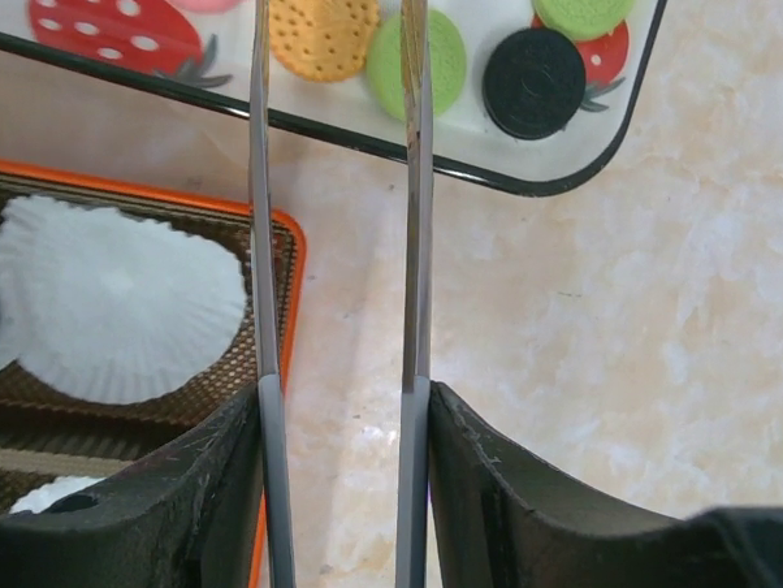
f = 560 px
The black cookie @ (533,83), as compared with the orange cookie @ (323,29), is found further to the right in the image.
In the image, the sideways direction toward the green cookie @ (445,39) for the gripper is right.
